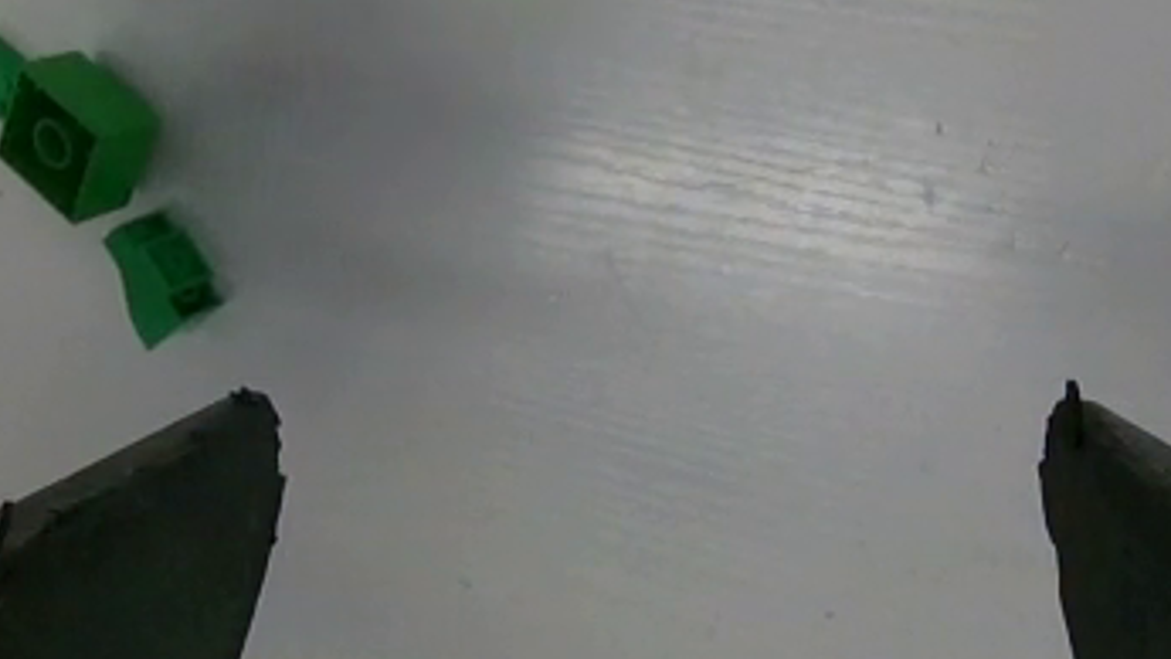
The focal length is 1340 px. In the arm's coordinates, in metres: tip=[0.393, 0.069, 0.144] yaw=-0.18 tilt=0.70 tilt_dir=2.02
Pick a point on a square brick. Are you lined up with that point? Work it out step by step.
Square brick: at (76, 130)
Spot straight below the gripper: (979, 160)
Gap right in the picture ~ -0.232 m
Gap up in the picture ~ -0.014 m (as if seen from straight overhead; perspective puts the point's pixel above the landing spot)
Picture right, in the arm's axes = (cos(yaw), sin(yaw)) = (cos(-0.18), sin(-0.18)) = (0.984, -0.179)
Picture up, in the arm's axes = (-sin(yaw), cos(yaw)) = (0.179, 0.984)
Move = gap right * picture right + gap up * picture up = -0.232 * (0.984, -0.179) + (-0.014) * (0.179, 0.984) = (-0.231, 0.028) m
Goal = tip + move = (0.393, 0.069) + (-0.231, 0.028) = (0.162, 0.097) m
Distance to move = sqrt((-0.231)**2 + 0.028**2) = 0.233 m
Lined up (within 0.02 m)? 0.233 >= 0.02, so no
